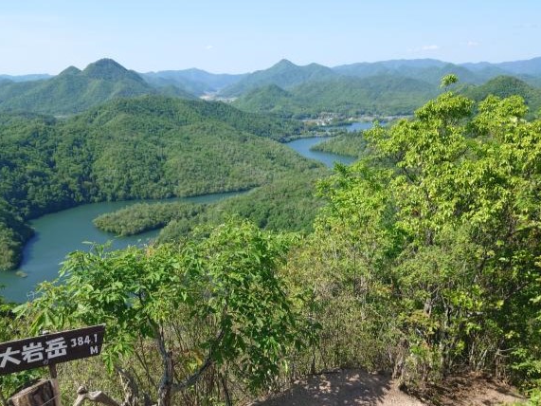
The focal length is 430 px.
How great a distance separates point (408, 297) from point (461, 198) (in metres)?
1.83

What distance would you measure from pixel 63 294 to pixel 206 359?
2.03 meters

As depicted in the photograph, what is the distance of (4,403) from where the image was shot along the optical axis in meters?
3.41

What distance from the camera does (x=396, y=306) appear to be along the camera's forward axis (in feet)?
23.4

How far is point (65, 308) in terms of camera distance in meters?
4.15

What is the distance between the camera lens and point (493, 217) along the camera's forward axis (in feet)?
22.4

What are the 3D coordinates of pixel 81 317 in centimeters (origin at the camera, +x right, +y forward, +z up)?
(-191, 417, -116)

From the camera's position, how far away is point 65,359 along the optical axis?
139 inches

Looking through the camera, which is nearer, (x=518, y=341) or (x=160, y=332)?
(x=160, y=332)

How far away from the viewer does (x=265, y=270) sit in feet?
16.5

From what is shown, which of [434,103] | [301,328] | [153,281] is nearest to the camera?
[153,281]

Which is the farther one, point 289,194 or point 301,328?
point 289,194

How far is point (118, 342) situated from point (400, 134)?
6.93m

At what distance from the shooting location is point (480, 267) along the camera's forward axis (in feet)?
22.7

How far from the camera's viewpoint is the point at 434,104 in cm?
897

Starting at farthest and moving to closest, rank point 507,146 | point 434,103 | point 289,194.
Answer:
point 289,194 → point 434,103 → point 507,146

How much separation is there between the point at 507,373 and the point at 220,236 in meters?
6.06

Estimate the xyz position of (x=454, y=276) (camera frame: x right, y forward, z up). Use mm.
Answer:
(2738, 6619, -1102)

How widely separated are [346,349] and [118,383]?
364 centimetres

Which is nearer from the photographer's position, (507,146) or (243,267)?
(243,267)

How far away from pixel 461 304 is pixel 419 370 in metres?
1.24

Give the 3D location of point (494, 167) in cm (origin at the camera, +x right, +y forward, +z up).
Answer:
(350, 700, 56)

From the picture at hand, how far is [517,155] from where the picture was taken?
23.1 feet
